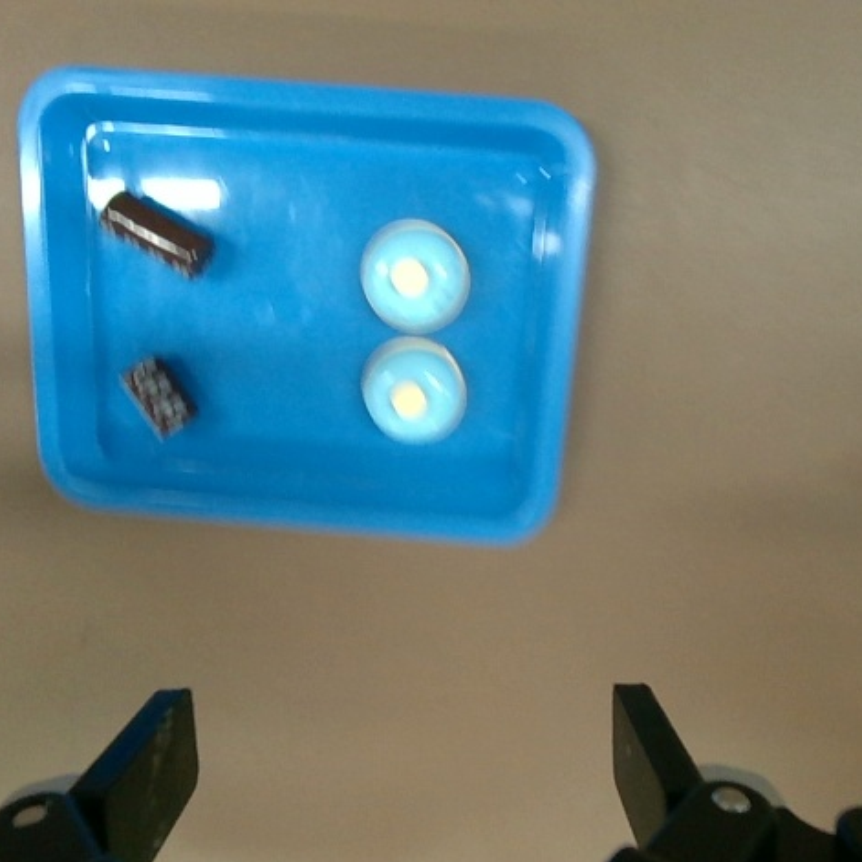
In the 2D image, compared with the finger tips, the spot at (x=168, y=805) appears lower.
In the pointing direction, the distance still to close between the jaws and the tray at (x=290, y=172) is 295 mm.
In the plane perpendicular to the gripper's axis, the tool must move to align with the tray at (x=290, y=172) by 85 mm to the left and 193 mm up.
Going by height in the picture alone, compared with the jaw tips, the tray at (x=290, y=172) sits higher.
